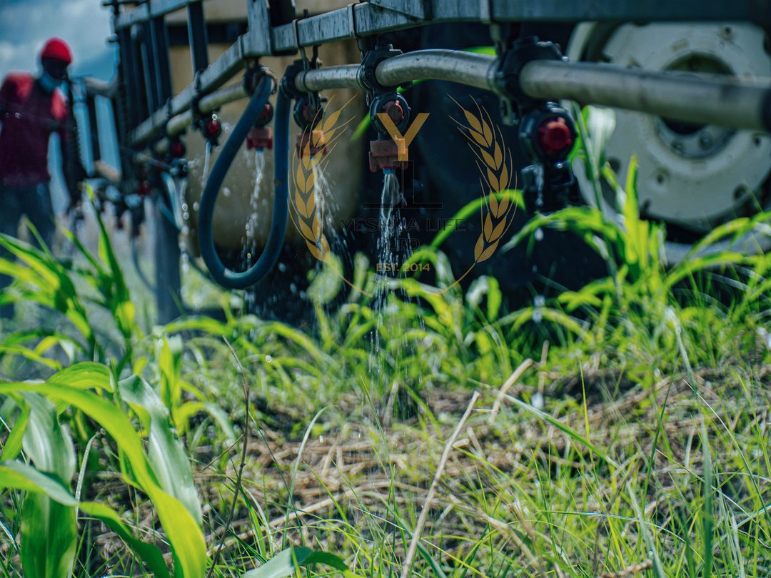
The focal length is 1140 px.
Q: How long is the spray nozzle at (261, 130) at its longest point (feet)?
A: 0.3
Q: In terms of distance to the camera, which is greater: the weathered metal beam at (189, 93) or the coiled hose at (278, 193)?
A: weathered metal beam
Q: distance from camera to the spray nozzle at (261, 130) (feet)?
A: 7.7
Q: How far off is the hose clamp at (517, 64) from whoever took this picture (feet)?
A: 5.4
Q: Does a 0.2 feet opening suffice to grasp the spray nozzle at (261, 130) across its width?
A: yes
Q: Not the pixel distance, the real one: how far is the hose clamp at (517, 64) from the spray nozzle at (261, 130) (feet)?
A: 2.7
